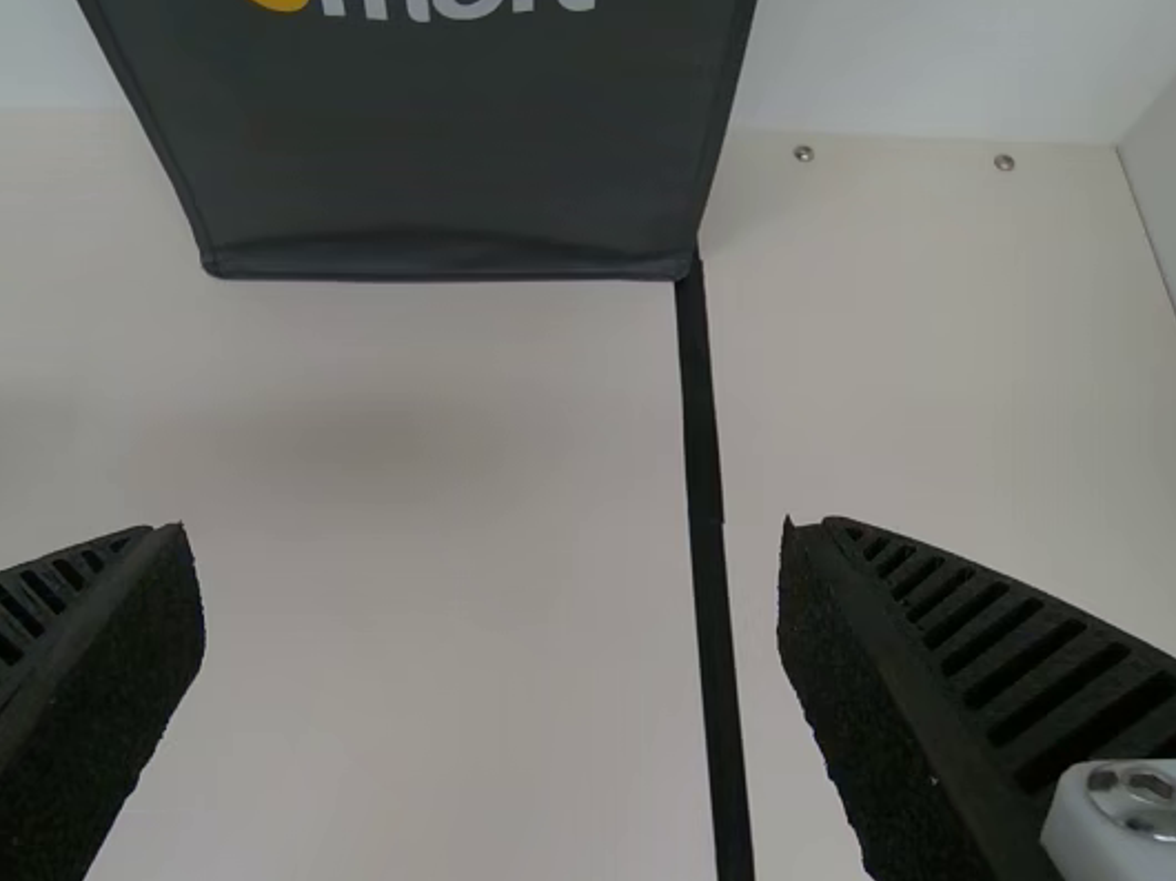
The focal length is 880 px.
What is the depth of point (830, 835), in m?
0.406
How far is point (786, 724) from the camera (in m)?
0.427
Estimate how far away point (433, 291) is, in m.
0.528
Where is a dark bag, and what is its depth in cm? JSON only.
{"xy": [360, 118], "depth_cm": 41.5}
